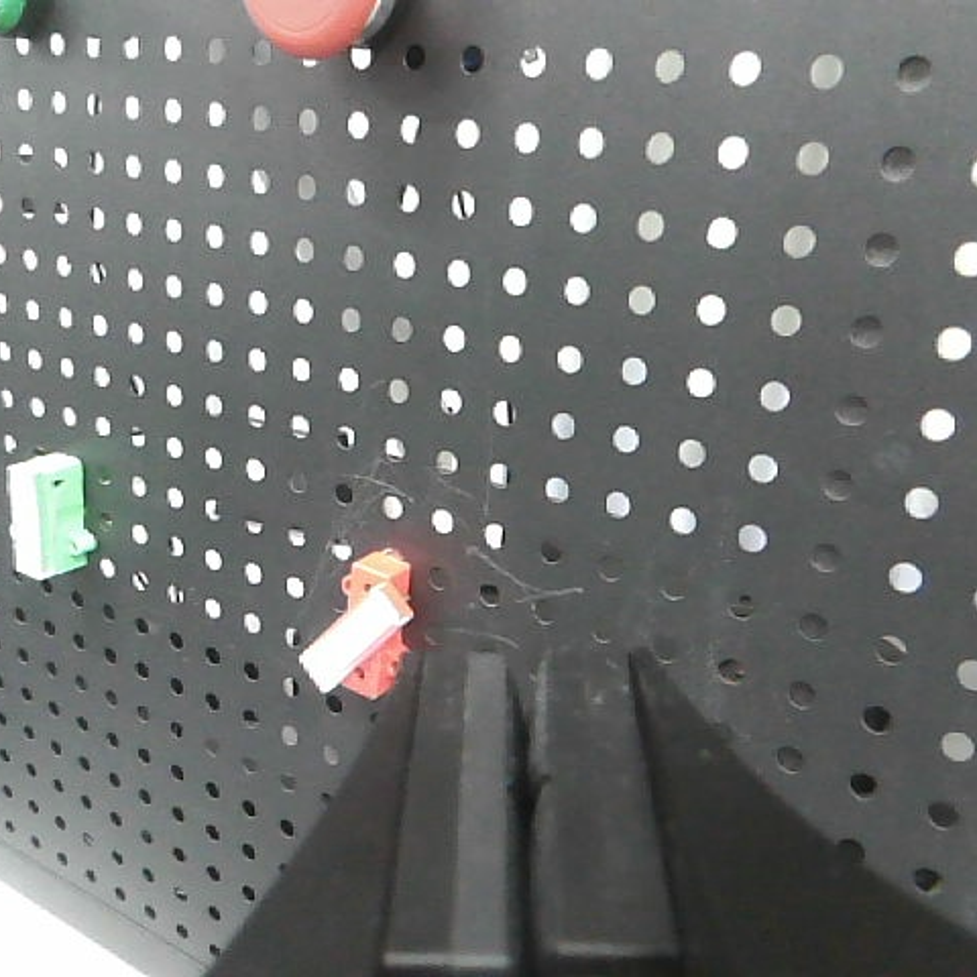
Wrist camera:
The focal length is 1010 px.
* **the green switch at x=47, y=503 end-to-end length:** 0.037 m
* **camera depth of the green switch at x=47, y=503:** 0.316 m
